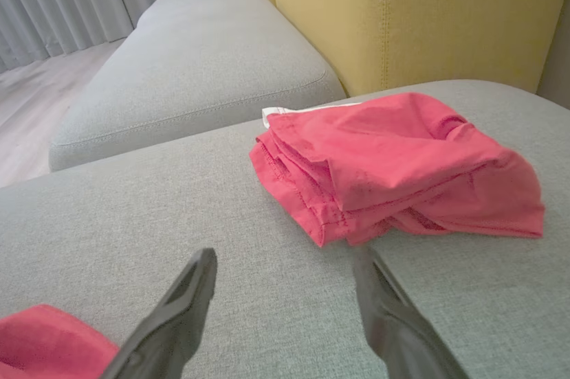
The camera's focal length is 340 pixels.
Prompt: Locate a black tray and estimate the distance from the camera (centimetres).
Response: I can't spot any black tray.

Prompt: The folded garment located at (390,155) length?
Response: Roughly 16.7 centimetres

